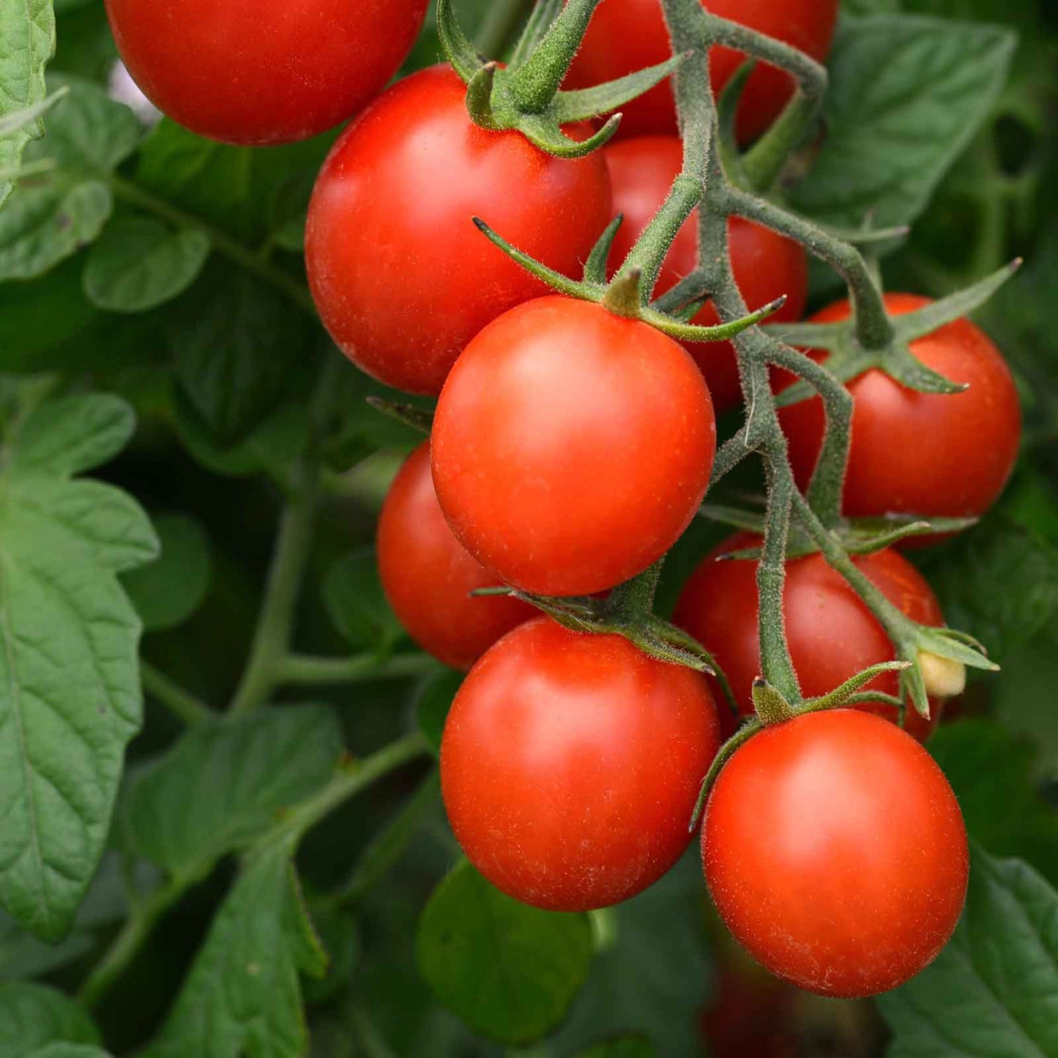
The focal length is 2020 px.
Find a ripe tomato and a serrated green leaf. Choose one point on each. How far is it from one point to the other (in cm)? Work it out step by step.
Ripe tomato: at (430, 235), depth ~ 19.5 cm
Serrated green leaf: at (900, 114), depth ~ 25.6 cm
Difference in the image plane ~ 6.2 cm
Depth difference = 25.6 - 19.5 = 6.1 cm
Distance = sqrt(difference in the image plane**2 + depth difference**2) = sqrt(6.2**2 + 6.1**2) = 8.7 cm
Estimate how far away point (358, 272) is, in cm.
20.0
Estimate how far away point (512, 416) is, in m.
0.181
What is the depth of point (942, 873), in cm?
19.0
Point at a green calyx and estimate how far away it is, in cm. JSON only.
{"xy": [891, 351], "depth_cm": 22.0}
